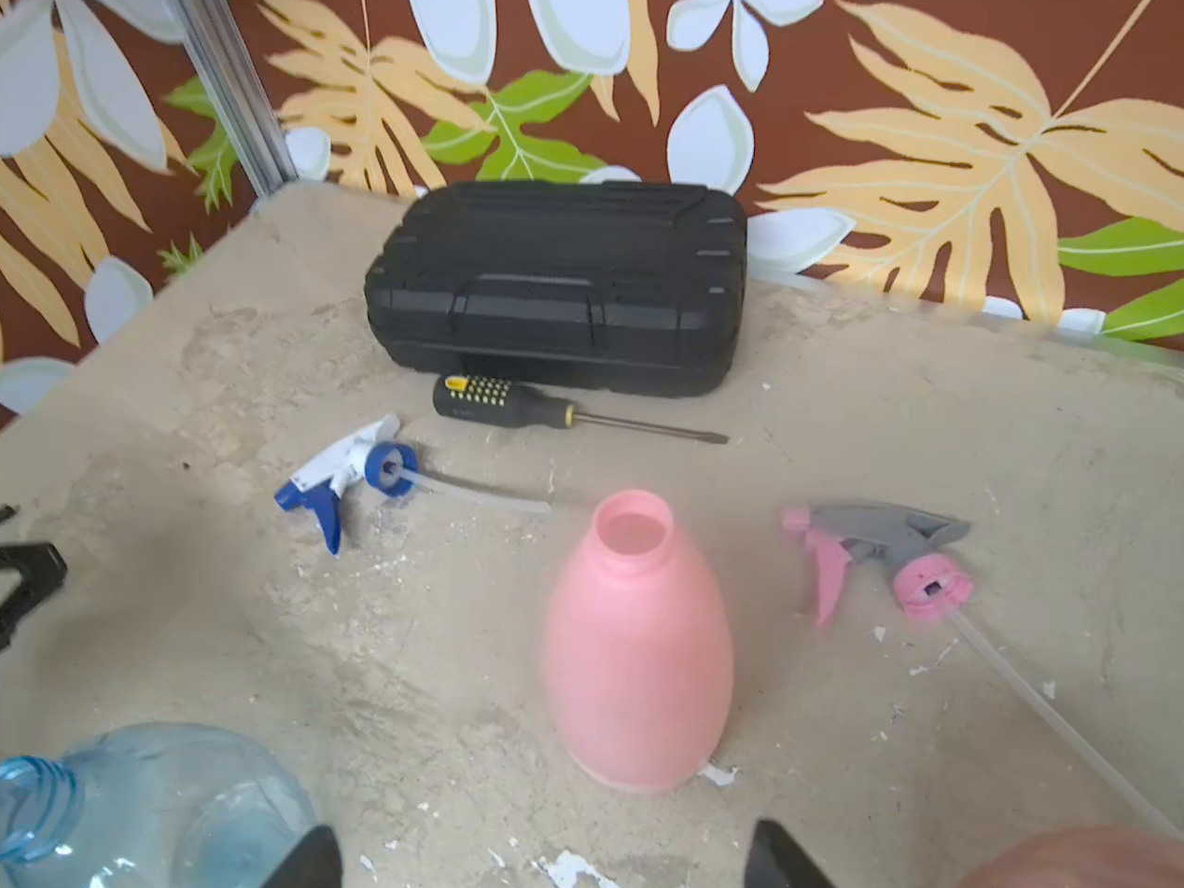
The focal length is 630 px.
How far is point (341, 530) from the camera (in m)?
0.395
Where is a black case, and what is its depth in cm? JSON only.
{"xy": [533, 283], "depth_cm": 39.4}
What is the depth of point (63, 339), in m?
0.572
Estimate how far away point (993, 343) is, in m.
0.405
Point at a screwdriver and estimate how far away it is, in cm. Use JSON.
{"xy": [501, 403], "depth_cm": 40.2}
